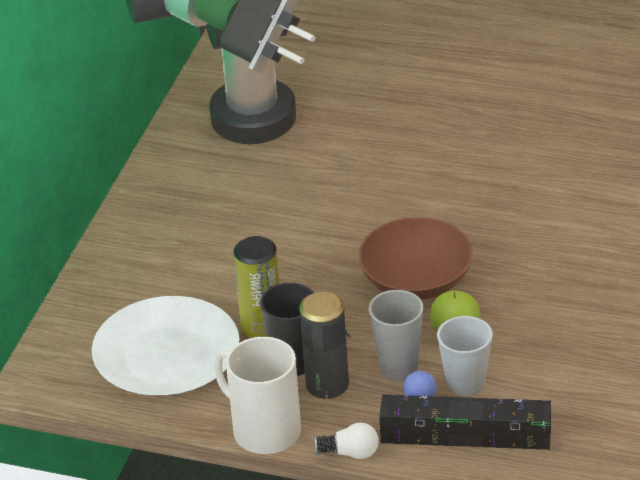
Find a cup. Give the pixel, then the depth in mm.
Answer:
[465,353], 2981 mm

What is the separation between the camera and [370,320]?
315.3 centimetres

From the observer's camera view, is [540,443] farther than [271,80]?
No

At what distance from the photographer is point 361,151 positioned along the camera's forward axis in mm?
3422

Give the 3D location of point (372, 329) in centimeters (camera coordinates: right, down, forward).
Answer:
(6.4, 10.9, 303.2)

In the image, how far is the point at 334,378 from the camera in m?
3.022

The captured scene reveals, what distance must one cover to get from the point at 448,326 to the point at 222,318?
0.301m

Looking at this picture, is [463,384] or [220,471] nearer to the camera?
[463,384]

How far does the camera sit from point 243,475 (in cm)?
394.4

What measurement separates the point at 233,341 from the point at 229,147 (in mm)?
423

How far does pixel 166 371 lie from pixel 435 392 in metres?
0.339

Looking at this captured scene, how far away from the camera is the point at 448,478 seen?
2.931m

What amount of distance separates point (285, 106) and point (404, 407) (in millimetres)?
640

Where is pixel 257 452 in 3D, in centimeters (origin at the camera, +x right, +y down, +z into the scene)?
(-7.5, 25.3, 297.9)

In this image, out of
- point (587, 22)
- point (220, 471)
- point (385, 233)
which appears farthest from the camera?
point (220, 471)

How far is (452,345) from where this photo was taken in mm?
3045

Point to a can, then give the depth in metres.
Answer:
[254, 280], 3.065 metres

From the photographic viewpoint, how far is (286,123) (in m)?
3.449

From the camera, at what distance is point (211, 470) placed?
12.981 ft
